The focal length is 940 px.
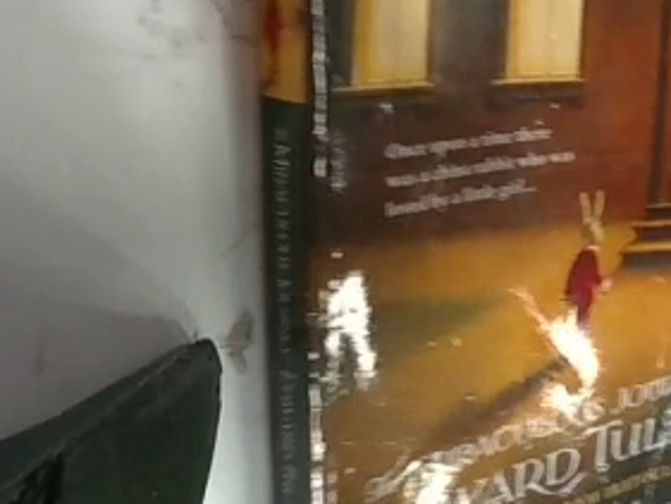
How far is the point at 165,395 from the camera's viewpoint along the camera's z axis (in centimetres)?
12.8

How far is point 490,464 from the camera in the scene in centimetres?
18.7

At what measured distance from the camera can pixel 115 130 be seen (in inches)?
5.40

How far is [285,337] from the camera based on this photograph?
159mm

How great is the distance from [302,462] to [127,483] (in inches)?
2.11

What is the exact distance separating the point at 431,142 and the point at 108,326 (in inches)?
2.34

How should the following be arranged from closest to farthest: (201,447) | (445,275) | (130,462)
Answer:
(130,462) → (201,447) → (445,275)

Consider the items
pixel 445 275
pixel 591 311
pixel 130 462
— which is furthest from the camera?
pixel 591 311

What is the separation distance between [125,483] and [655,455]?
0.14 meters

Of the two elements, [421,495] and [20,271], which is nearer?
[20,271]

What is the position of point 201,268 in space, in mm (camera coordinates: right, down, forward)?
(-21, 3, 153)

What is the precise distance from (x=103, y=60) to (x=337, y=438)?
7.4 cm

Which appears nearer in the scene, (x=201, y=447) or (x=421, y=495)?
(x=201, y=447)

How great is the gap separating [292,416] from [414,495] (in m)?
0.03

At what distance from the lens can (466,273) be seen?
170 mm

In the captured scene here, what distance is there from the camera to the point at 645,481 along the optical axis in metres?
0.21

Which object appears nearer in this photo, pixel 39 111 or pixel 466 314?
pixel 39 111

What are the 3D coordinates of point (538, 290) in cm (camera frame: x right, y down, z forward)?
(4.0, 0.8, 18.1)

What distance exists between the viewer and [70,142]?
0.435 feet

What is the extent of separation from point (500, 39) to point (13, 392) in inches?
3.74

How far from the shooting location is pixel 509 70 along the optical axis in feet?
0.54

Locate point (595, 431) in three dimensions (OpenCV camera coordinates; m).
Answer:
(0.057, 0.039, 0.200)

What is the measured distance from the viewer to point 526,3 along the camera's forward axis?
0.16 metres
